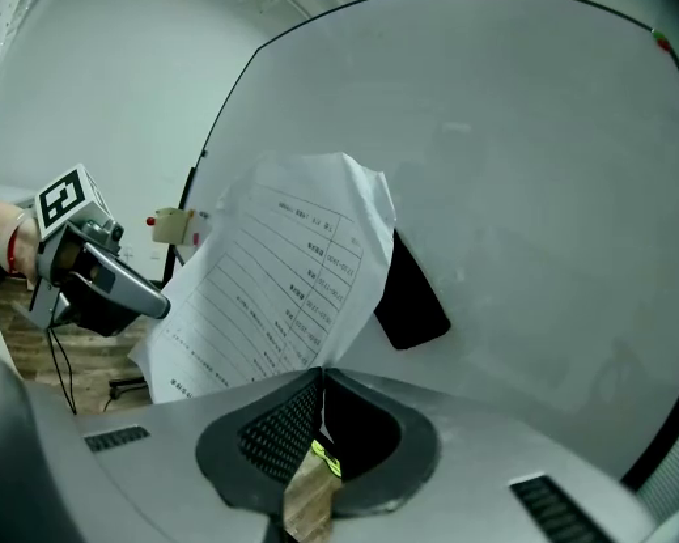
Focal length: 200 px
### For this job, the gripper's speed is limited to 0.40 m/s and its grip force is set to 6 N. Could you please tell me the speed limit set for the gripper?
0.40 m/s

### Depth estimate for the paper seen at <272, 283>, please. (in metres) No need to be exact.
0.14 m

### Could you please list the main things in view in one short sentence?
A whiteboard, a printed sheet of paper, a black object on the board, gripper jaws, and another hand-held device with a black-and-white marker cube are in view.

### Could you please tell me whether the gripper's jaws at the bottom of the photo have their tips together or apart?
Tips together

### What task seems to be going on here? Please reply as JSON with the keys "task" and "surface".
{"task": "handling a printed sheet of paper at a board", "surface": "whiteboard"}

